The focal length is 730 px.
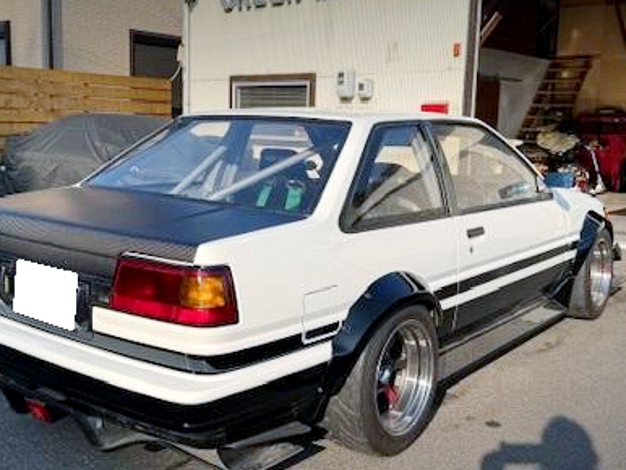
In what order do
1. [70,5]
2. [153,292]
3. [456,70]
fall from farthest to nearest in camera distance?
[70,5] → [456,70] → [153,292]

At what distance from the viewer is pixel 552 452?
10.7 feet

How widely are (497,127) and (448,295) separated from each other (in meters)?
11.3

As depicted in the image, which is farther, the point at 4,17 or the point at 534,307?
the point at 4,17

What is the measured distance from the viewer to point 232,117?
3.71 metres

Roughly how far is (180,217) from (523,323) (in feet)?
9.33

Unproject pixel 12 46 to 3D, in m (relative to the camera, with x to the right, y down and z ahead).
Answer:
(-6.82, -4.28, 16.06)

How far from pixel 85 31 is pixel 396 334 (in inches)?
594

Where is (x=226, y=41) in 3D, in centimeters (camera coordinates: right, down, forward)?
(-138, -308, 1142)

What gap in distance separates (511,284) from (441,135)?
933mm

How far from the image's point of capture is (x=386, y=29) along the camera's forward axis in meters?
9.55

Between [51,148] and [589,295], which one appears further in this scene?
[51,148]

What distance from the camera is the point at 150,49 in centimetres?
1792

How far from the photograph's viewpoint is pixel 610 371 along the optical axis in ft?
14.1

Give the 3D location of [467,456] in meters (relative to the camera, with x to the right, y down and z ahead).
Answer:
(0.66, 0.95, 3.19)

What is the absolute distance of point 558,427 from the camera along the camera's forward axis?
11.6ft

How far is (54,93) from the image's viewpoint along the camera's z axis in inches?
517

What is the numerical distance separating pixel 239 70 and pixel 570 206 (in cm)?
741

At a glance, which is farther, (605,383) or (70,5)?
(70,5)

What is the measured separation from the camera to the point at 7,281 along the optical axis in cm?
283

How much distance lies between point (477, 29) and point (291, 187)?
6690 mm

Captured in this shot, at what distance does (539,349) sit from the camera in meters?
4.69

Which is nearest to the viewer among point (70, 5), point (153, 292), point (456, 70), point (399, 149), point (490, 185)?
point (153, 292)
